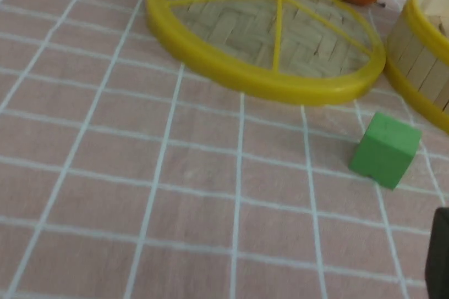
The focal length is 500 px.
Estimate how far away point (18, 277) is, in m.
0.221
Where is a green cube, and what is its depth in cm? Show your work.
Location: (384, 149)
Edges: (371, 178), (401, 122)
Apparent span = sqrt((401 - 371)**2 + (178 - 122)**2) = 64 px
True span ~ 4.4 cm
Distance from the camera = focal length * true span / apparent span = 500 * 4.4 / 64 = 34.4 cm
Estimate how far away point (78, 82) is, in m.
0.335
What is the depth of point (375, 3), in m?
0.600
